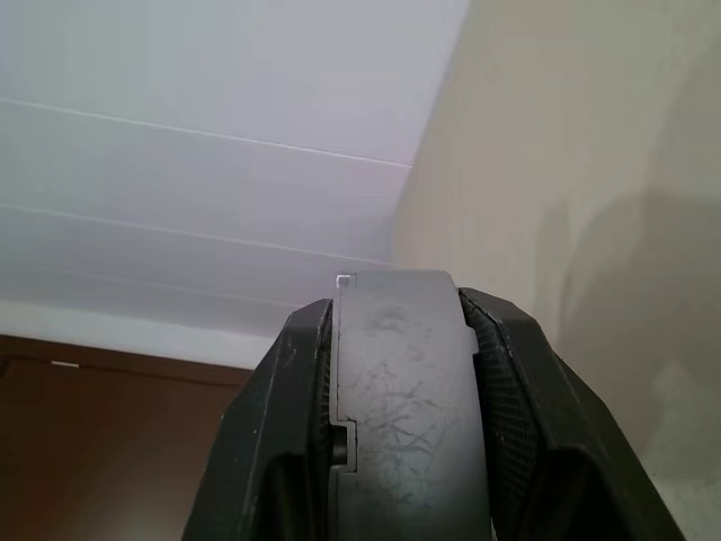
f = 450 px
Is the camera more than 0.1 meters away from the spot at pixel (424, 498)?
No
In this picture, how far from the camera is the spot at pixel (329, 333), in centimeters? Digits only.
8.0
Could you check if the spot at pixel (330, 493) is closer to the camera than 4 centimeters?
No
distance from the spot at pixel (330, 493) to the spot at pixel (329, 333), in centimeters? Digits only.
2.6
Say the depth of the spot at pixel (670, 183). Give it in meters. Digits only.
0.143
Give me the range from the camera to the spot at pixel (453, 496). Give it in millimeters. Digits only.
65
